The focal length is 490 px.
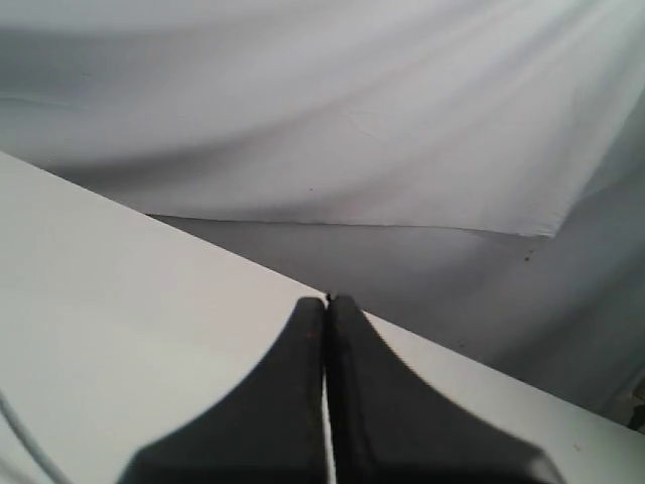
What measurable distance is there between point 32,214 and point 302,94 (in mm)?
481

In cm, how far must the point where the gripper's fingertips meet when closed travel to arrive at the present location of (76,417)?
32.8

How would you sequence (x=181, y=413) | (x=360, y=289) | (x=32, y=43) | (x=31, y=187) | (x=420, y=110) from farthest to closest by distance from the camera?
1. (x=360, y=289)
2. (x=420, y=110)
3. (x=32, y=43)
4. (x=31, y=187)
5. (x=181, y=413)

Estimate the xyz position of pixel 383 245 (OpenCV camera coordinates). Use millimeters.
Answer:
(128, 53, 1010)

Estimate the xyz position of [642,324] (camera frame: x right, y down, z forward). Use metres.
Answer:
(0.736, 0.239, 1.147)

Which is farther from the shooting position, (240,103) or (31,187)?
(240,103)

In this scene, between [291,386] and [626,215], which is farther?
[626,215]

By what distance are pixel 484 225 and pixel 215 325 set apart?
65.7 cm

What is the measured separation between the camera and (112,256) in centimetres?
56.0

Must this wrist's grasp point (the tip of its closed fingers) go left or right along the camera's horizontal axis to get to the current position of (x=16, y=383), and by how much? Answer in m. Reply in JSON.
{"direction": "left", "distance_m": 0.225}

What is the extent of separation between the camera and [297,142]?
904mm

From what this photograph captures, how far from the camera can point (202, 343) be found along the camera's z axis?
0.509 meters

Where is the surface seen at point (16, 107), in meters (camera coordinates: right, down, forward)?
(-0.495, -0.182, 0.816)

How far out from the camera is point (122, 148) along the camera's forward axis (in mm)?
861

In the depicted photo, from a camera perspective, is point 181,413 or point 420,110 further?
point 420,110

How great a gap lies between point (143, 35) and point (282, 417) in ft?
2.778

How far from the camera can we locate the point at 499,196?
3.237 ft

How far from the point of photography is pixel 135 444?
0.374 m

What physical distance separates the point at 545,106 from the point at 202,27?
62.3 cm

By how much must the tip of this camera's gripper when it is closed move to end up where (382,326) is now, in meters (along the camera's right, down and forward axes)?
(0.091, 0.128, 0.626)

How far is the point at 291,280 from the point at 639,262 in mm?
801

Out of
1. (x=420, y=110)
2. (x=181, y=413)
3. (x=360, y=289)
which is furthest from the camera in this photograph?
(x=360, y=289)

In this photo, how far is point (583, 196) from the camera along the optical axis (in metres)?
0.997

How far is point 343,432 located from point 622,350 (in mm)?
1334

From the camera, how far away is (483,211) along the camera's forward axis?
3.279ft

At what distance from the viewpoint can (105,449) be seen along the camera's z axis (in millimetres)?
359

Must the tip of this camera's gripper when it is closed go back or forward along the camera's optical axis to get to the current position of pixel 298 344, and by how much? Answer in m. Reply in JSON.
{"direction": "back", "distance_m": 0.029}
